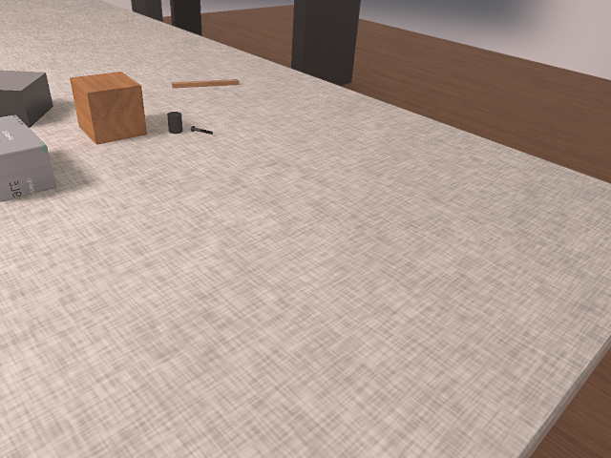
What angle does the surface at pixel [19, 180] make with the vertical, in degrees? approximately 0°
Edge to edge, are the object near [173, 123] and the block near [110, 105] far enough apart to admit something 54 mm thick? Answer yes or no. no
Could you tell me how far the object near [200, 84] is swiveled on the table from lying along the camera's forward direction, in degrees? approximately 67°
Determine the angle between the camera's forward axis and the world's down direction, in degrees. approximately 57°
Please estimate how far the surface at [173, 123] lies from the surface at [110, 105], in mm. approximately 73 mm
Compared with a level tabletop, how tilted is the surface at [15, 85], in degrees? approximately 0°
